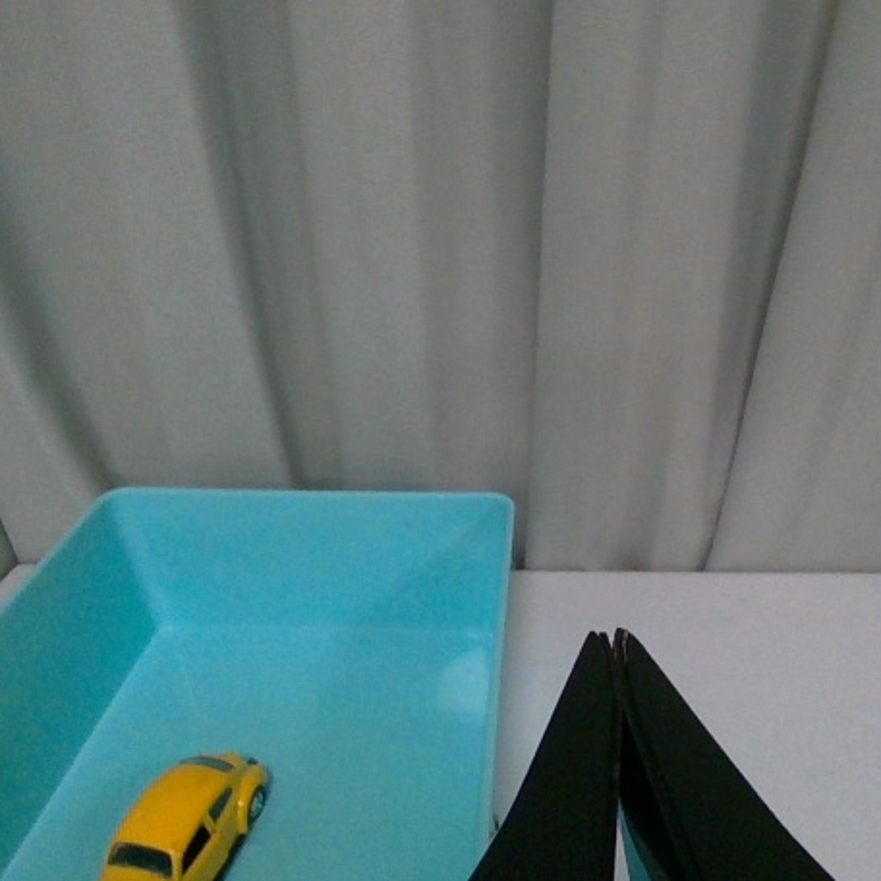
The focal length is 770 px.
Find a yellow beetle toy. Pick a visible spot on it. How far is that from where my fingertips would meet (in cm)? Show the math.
Where the fingertips would meet: pixel (594, 637), depth ≈ 10.2 cm
Yellow beetle toy: pixel (170, 847), depth ≈ 32.2 cm
Forward = object depth − fingertip depth = 32.2 − 10.2 = 22.0 cm
Right of the fingertips ≈ -15.9 cm
Down from the fingertips ≈ 13.5 cm
Distance = √(forward² + right² + down²) = √(22.0² + (-15.9)² + 13.5²) = 30.3 cm
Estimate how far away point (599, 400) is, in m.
0.465
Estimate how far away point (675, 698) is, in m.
0.084
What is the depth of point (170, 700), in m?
0.448
